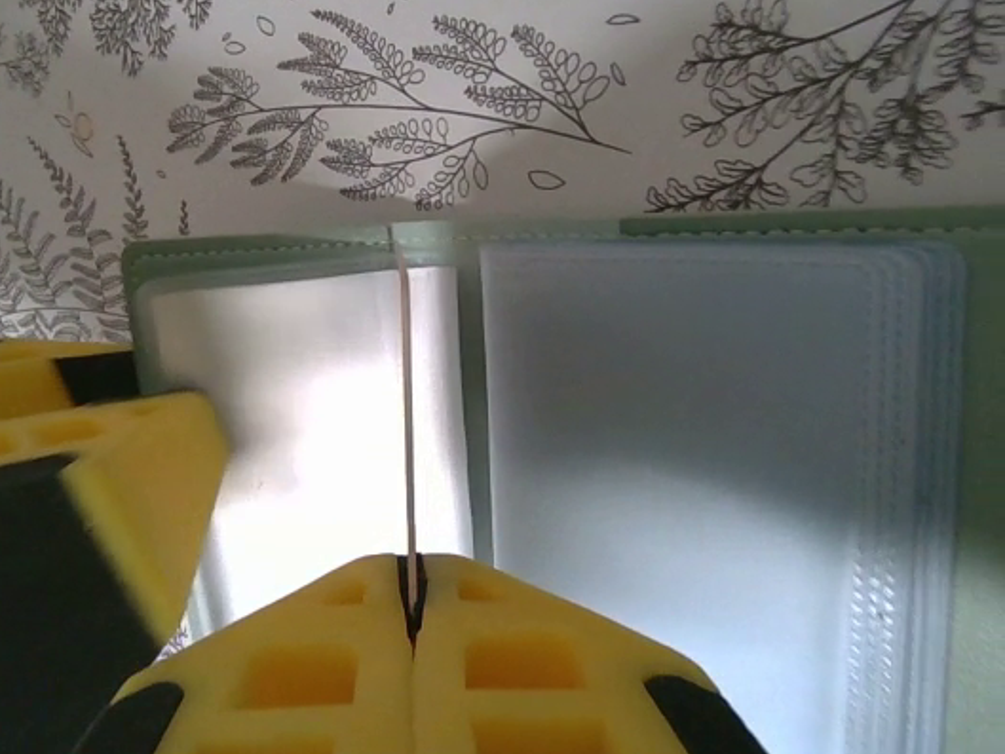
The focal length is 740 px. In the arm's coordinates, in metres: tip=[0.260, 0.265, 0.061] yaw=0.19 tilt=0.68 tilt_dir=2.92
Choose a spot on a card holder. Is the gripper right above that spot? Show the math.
Card holder: at (684, 481)
Where the gripper would land: (560, 477)
Offset right in the image ~ 0.020 m
Offset up in the image ~ 0.003 m
Image right, in the arm's axes = (cos(yaw), sin(yaw)) = (cos(0.19), sin(0.19)) = (0.982, 0.189)
Image up, in the arm's axes = (-sin(yaw), cos(yaw)) = (-0.189, 0.982)
Move = offset right * image right + offset up * image up = 0.020 * (0.982, 0.189) + 0.003 * (-0.189, 0.982) = (0.019, 0.007) m
New position = tip + move = (0.260, 0.265) + (0.019, 0.007) = (0.279, 0.272) m
Distance to move = sqrt(0.019**2 + 0.007**2) = 0.02025 m
Lined up (within 0.02 m)? 0.02025 >= 0.02, so no
